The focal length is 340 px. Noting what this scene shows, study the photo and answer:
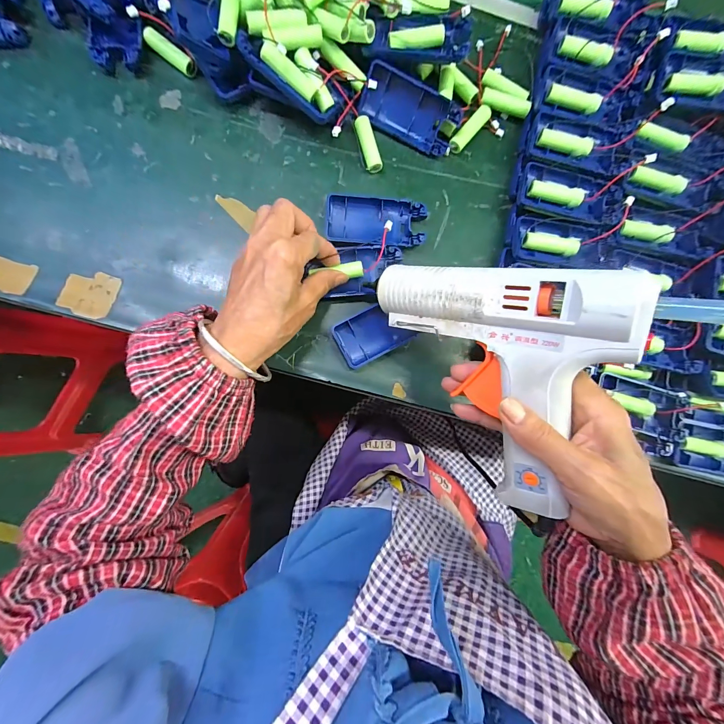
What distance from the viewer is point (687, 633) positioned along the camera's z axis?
186 millimetres

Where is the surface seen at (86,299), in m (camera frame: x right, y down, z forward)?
(-0.243, -0.055, 0.296)

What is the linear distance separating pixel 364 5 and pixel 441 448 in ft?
1.723

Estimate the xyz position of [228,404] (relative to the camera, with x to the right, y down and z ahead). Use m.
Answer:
(-0.095, 0.030, 0.239)

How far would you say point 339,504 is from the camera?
0.395 m

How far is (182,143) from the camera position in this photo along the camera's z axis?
0.313 meters

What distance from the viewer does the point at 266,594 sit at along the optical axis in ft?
0.931

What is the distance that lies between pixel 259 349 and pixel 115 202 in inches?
8.47

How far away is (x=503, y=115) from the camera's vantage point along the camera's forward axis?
1.116ft

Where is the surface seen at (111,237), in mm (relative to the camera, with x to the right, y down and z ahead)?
(-226, -112, 302)

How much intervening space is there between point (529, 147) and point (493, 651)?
413mm

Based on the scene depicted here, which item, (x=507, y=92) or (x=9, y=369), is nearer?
(x=507, y=92)

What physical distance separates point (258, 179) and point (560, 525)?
388 millimetres

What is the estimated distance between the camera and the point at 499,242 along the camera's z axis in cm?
33.7

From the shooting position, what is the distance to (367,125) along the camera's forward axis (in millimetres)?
319

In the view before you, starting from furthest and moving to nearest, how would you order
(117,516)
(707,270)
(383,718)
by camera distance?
(707,270), (117,516), (383,718)

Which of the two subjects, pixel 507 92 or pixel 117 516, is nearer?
pixel 117 516

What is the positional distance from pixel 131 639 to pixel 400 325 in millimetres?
263

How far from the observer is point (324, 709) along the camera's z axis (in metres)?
0.181

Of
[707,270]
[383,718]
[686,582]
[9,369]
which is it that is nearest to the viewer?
[383,718]

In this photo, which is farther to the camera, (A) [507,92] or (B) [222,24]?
(A) [507,92]

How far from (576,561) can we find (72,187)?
503mm

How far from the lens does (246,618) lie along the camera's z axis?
251 mm
